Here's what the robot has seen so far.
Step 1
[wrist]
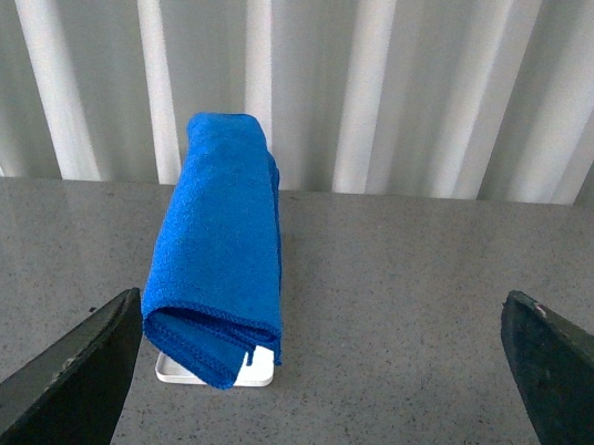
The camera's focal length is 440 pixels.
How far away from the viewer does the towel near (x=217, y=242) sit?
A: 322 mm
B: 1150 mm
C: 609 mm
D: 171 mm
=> A
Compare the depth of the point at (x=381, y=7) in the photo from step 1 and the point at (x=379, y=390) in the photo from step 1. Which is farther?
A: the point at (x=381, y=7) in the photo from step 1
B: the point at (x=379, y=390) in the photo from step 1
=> A
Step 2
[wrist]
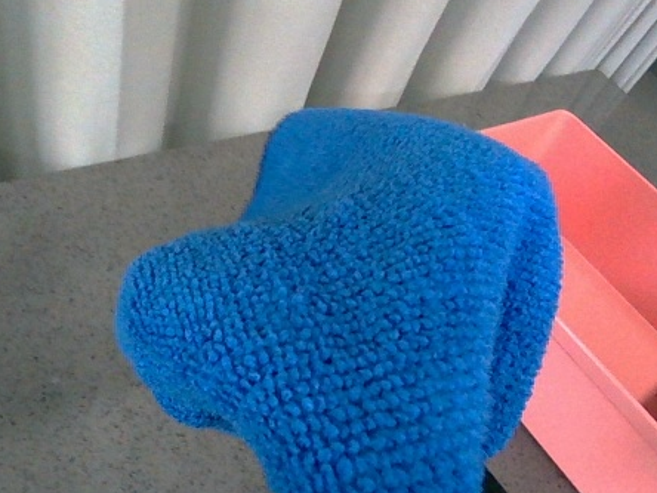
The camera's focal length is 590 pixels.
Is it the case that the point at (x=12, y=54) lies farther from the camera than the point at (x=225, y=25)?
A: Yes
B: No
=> B
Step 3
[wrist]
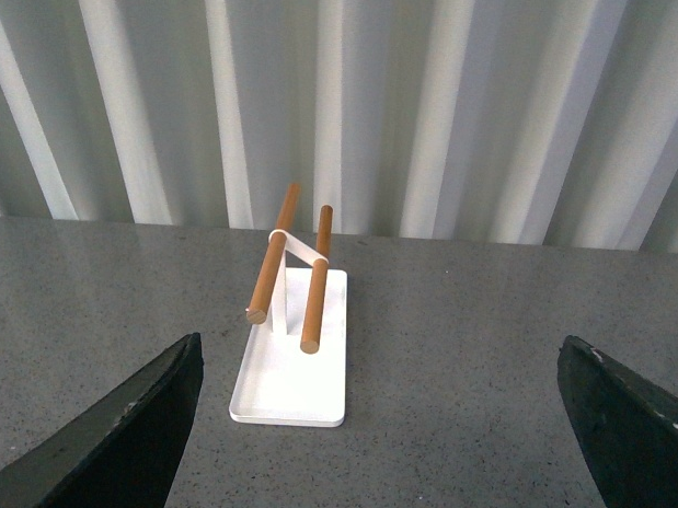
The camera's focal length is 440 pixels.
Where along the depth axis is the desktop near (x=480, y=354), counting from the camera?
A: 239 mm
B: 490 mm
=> B
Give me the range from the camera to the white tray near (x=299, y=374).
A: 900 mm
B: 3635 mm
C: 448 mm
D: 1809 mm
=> C
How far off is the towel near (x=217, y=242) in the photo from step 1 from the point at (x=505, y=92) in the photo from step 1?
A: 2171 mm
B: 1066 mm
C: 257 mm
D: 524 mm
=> D
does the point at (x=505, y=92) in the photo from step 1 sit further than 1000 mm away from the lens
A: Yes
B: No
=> B
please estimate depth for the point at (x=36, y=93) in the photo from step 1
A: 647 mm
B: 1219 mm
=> A
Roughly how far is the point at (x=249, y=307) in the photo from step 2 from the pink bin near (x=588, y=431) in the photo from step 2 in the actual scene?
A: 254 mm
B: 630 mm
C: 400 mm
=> C
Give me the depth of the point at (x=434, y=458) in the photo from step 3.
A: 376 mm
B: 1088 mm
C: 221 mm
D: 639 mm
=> A
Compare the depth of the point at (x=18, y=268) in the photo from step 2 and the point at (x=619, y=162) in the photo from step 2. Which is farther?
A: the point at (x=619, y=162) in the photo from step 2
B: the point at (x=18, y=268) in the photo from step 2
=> A
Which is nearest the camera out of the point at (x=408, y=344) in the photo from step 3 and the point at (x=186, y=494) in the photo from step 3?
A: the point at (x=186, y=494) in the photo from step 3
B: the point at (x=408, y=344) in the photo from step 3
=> A
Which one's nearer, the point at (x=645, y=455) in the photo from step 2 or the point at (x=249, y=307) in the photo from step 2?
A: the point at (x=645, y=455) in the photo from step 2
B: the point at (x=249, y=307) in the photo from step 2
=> B
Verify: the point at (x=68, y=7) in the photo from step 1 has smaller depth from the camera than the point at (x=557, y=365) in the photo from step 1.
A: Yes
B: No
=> B
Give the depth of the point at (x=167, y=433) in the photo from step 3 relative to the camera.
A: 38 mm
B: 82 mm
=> B
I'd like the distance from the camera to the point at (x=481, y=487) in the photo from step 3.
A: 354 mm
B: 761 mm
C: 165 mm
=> A
